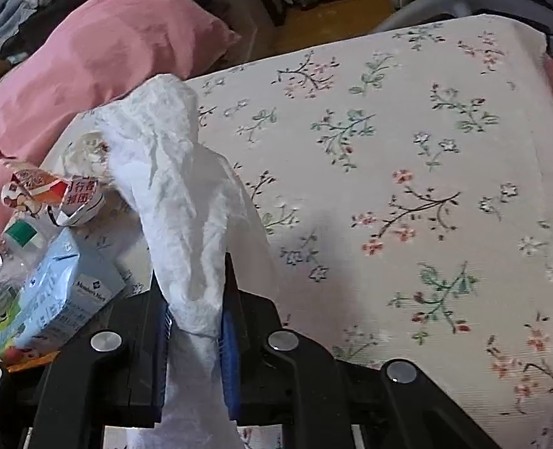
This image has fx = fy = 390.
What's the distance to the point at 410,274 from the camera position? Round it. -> 18 centimeters.
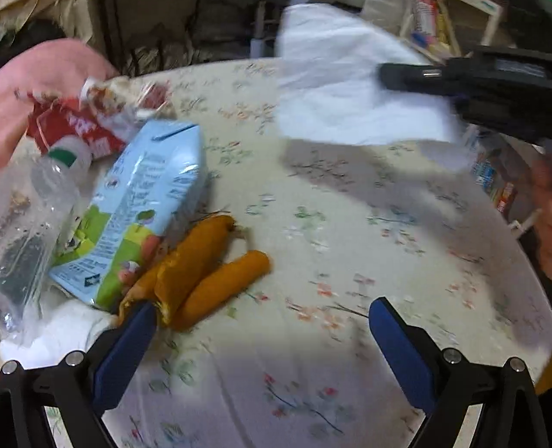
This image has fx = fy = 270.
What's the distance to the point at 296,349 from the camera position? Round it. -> 13 centimeters.
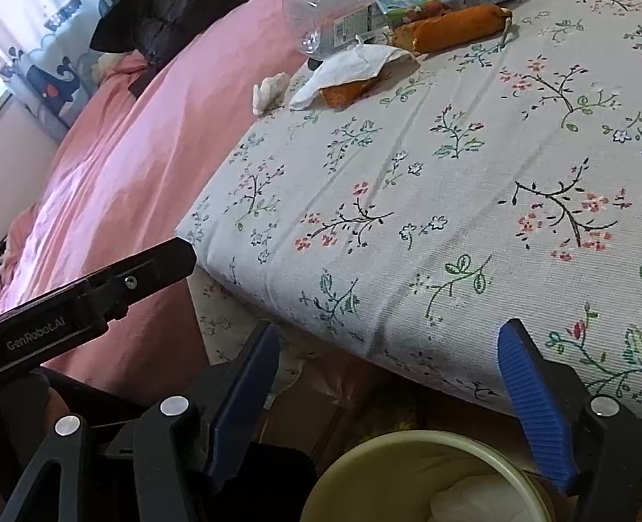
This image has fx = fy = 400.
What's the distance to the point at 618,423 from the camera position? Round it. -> 6 centimeters.
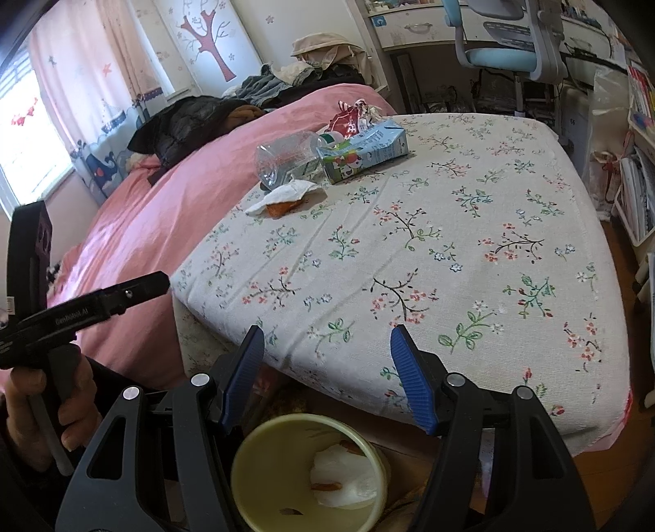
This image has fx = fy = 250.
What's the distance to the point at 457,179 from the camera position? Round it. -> 25 centimeters.
